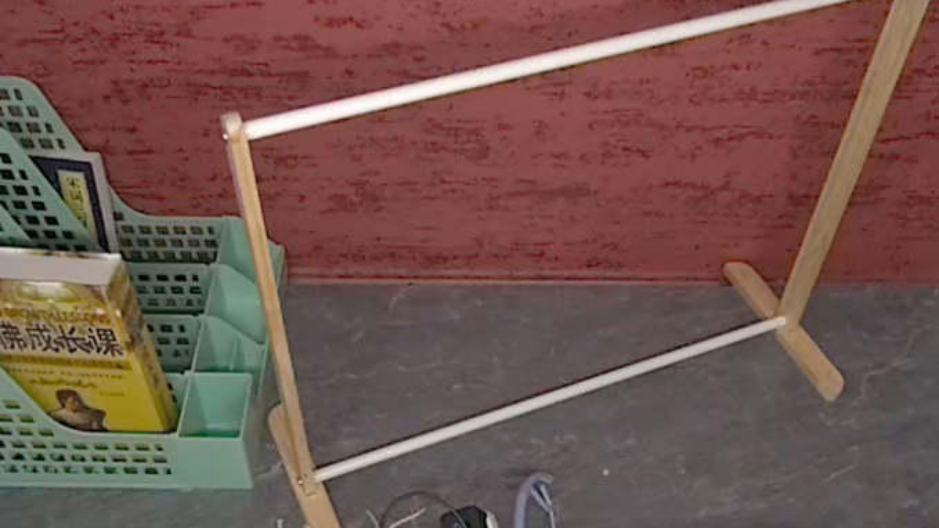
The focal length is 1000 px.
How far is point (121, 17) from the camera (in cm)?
99.4
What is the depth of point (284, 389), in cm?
90.1
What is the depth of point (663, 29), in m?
0.783
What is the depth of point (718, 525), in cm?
102.7
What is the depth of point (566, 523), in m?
1.027
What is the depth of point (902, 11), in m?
0.867
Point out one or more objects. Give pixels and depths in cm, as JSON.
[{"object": "green plastic file organizer", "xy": [32, 331], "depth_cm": 90.1}, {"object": "dark book in organizer", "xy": [82, 176], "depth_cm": 110.2}]
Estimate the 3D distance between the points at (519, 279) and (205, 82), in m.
0.439
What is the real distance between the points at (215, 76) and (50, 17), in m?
0.165
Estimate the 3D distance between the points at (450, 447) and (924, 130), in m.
0.626
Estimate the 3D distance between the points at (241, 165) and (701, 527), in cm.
59.8
